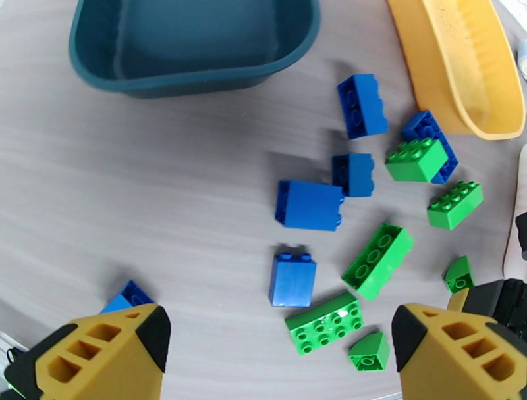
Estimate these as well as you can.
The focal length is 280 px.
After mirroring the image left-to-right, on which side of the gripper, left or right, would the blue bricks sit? left
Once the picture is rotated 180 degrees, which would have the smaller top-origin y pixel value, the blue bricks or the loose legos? the loose legos
